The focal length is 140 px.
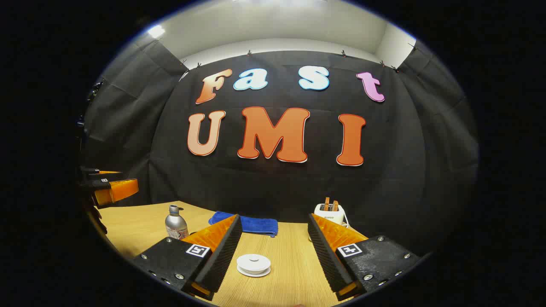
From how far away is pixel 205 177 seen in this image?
761 millimetres

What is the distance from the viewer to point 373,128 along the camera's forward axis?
24.04 inches

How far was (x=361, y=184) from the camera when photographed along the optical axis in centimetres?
61.4

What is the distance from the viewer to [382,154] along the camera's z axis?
58.4cm

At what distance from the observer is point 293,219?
68.3cm

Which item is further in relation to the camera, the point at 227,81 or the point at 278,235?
the point at 227,81

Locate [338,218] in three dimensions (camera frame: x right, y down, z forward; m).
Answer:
(0.239, 0.257, 0.413)

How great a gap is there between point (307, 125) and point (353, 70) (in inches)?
27.62

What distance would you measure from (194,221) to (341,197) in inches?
31.01

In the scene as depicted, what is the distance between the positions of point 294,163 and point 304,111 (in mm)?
329

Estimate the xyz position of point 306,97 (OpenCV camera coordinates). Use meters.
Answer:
(0.192, -0.403, 0.718)

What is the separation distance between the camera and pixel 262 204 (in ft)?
2.322

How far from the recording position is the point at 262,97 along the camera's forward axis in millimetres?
769

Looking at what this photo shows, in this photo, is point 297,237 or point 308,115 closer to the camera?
point 297,237

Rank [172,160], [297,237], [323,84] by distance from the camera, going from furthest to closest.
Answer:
[172,160] → [323,84] → [297,237]

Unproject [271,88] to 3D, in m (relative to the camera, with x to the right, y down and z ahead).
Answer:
(-0.016, -0.503, 0.772)

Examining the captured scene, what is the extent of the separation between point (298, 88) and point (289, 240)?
928mm

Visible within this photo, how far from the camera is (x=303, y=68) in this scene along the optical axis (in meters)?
0.765

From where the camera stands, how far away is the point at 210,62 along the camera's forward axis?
89.7cm

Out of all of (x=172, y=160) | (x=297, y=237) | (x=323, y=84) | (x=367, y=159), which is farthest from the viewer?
(x=172, y=160)

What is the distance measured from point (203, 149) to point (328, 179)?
760 millimetres

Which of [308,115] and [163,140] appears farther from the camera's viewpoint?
[163,140]

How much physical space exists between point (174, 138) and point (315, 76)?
112.5 cm
